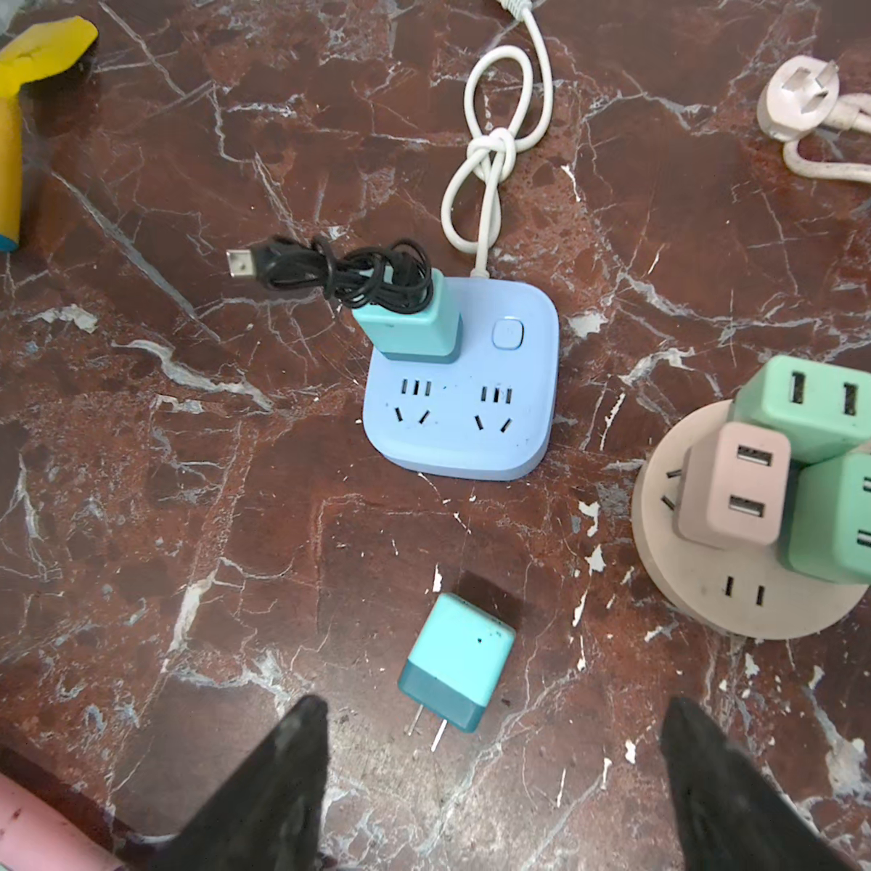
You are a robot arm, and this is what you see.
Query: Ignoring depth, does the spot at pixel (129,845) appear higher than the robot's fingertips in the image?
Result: no
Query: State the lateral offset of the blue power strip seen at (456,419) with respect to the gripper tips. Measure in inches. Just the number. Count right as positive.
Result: -0.5
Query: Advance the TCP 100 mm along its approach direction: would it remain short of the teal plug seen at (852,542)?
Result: no
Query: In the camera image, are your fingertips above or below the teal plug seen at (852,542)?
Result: below
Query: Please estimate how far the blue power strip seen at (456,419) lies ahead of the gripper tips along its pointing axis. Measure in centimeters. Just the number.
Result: 16.3
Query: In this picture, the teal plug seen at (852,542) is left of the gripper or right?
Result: right
